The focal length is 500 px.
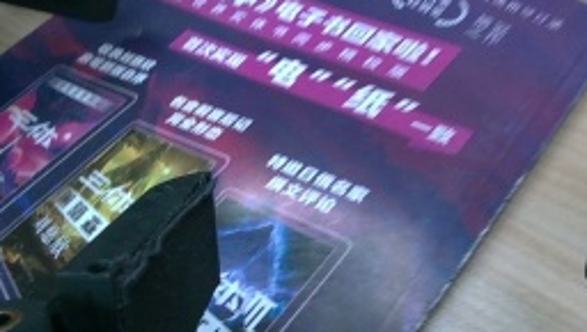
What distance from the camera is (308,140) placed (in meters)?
0.152

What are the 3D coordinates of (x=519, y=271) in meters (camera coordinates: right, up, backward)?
(0.059, -0.028, -0.123)

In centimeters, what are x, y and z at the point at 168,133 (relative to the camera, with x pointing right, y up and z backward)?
(-3.9, 1.0, -16.6)

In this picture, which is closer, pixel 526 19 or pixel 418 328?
pixel 418 328

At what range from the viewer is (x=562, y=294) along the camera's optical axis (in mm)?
118

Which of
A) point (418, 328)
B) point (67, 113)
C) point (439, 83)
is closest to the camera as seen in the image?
point (418, 328)

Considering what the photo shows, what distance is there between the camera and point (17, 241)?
15.5 centimetres

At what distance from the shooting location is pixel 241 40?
0.185 m

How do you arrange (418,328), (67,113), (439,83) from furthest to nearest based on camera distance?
(67,113) > (439,83) > (418,328)

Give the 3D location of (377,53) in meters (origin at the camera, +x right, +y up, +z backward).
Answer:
(0.029, 0.038, -0.167)

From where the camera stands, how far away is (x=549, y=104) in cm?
14.2

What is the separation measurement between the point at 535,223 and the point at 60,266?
0.132 meters

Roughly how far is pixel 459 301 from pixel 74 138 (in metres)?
0.132

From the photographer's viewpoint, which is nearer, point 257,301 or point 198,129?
point 257,301

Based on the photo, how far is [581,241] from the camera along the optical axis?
124 mm

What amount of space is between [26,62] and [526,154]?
0.182 meters

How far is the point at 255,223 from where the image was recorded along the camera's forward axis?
0.461 feet

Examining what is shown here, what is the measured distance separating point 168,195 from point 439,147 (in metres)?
0.085

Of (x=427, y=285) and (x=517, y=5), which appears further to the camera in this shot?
(x=517, y=5)

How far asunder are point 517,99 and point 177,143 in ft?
0.349

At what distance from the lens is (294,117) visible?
158 mm

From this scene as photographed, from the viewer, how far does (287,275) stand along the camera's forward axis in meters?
0.130

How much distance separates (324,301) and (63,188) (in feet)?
0.299
